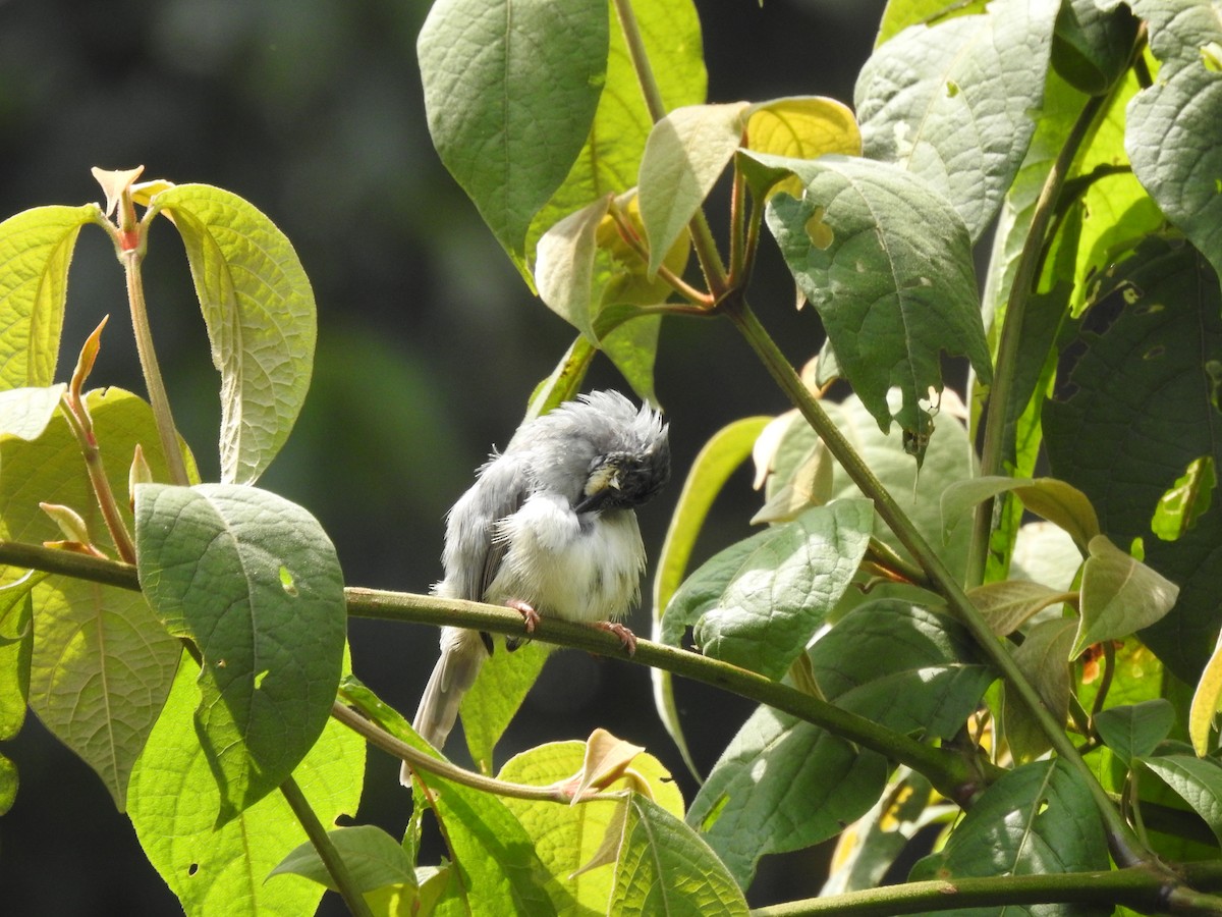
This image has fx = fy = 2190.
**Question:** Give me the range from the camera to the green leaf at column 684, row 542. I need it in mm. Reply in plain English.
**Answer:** 542 mm, roughly.

